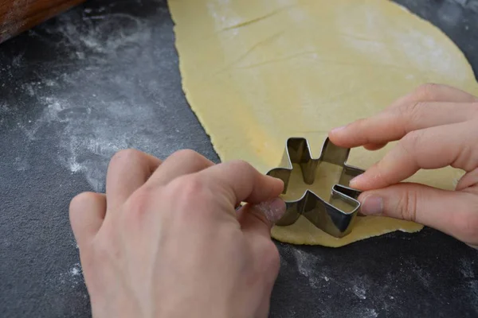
Prompt: Report the depth value at the gingerbread man cookie cutter at (312, 200). Answer in a sentence.
Response: In this image, the depth of the gingerbread man cookie cutter at (312, 200) is roughly 40.6 cm.

Prompt: I'd like the distance from the camera to the surface at (332, 1). Answer in a sentence.
Response: From the viewpoint of this photo, the surface at (332, 1) is 55.3 cm away.

Prompt: What's the camera's distance to the surface at (113, 118)? Tell me briefly.
Response: The depth of the surface at (113, 118) is 46.8 cm.

Prompt: Estimate how far from the lens the surface at (388, 88) is. Tell me briefly.
Response: The surface at (388, 88) is at a depth of 49.2 cm.

